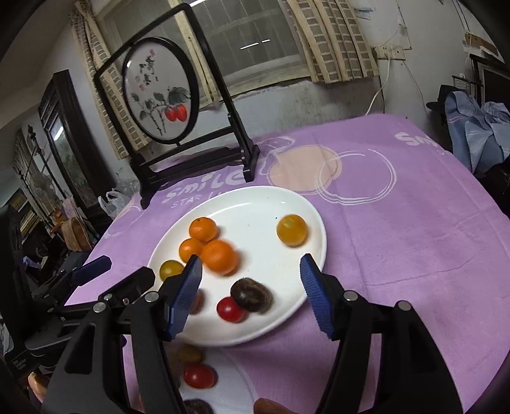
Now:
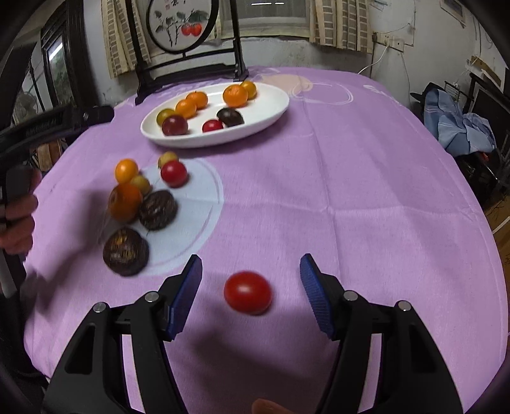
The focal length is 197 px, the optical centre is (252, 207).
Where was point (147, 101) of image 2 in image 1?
[153, 206]
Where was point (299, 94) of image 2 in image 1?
[330, 187]
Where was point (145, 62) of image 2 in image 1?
[140, 155]
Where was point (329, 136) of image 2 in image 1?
[384, 282]
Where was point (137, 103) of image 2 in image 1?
[144, 207]
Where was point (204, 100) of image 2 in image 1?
[212, 230]
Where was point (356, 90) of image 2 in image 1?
[394, 152]
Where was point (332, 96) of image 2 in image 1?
[371, 179]
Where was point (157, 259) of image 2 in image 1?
out of view
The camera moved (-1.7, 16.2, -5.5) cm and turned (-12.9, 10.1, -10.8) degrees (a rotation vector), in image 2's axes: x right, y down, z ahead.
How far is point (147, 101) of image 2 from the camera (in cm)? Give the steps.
Match in image 1: (153, 206)
Lens distortion: too large to triangulate
Depth by eye ~ 46.2 cm
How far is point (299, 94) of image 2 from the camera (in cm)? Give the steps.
Match in image 1: (330, 187)
Lens distortion: too large to triangulate
Depth by eye ~ 36.2 cm
